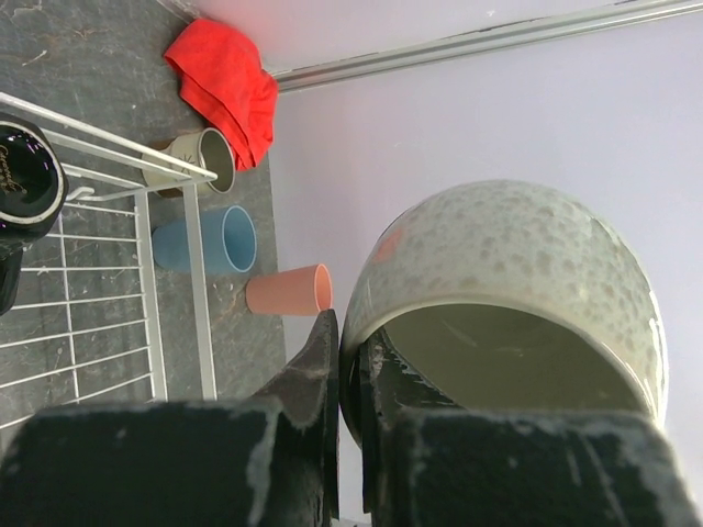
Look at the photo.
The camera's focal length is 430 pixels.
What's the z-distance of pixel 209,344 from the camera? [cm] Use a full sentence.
In camera coordinates, pixel 209,344 has a depth of 40.8cm.
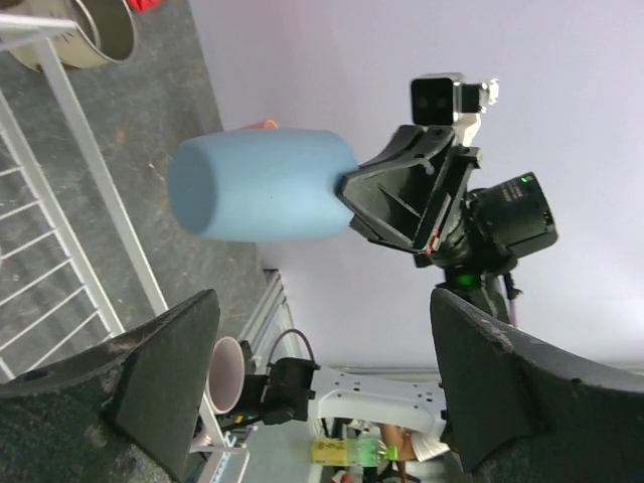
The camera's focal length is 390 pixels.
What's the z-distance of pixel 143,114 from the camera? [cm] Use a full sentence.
In camera coordinates, pixel 143,114 has a depth of 49.7cm.
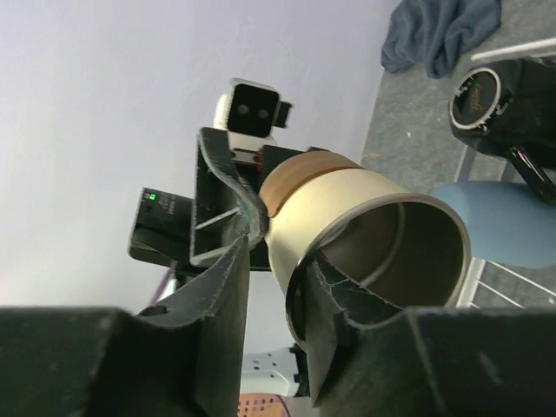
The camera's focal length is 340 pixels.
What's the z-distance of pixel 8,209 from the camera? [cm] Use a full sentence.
In camera coordinates, pixel 8,209 has a depth of 67.7cm.
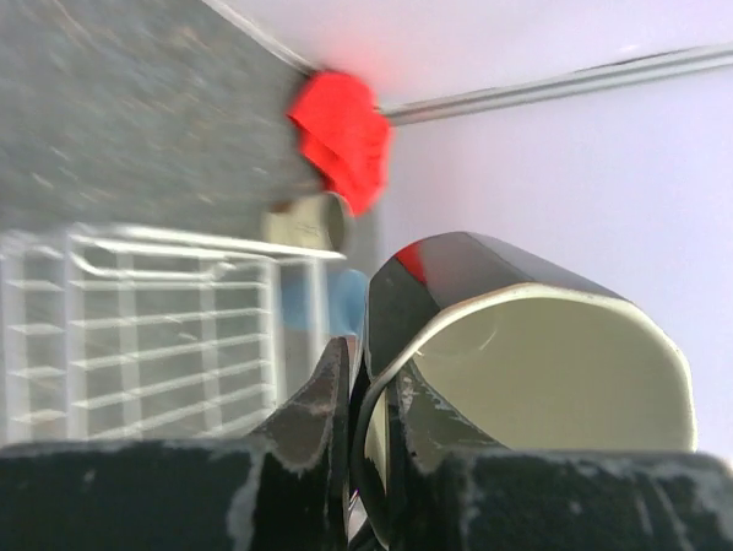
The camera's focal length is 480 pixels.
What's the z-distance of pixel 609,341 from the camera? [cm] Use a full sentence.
In camera coordinates, pixel 609,341 has a depth of 12.4cm.
